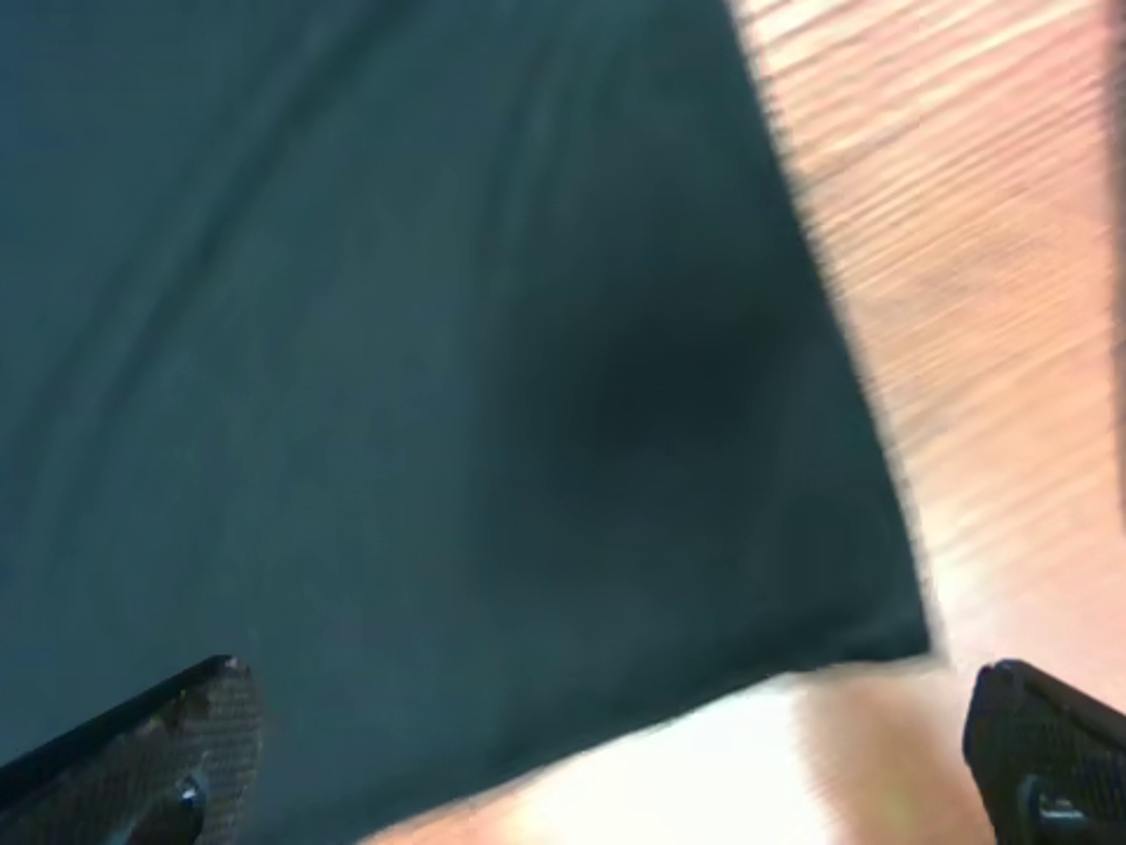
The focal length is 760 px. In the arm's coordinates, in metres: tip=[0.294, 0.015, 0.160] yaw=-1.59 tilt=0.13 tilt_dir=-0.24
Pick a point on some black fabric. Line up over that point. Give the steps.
Black fabric: pixel (367, 407)
Going straight down, the gripper lands at: (601, 369)
Error right in the image ≈ -0.082 m
Error up in the image ≈ -0.014 m
Image right, in the arm's axes = (cos(yaw), sin(yaw)) = (cos(-1.59), sin(-1.59)) = (-0.019, -1.000)
Image up, in the arm's axes = (-sin(yaw), cos(yaw)) = (1.000, -0.019)
Move = error right · image right + error up · image up = -0.082 · (-0.019, -1.000) + (-0.014) · (1.000, -0.019) = (-0.012, 0.082) m
Target = tip + move = (0.294, 0.015) + (-0.012, 0.082) = (0.282, 0.097) m
Distance to move = √((-0.012)² + 0.082²) = 0.083 m
Already lined up (within 0.02 m)? 0.083 ≥ 0.02, so no
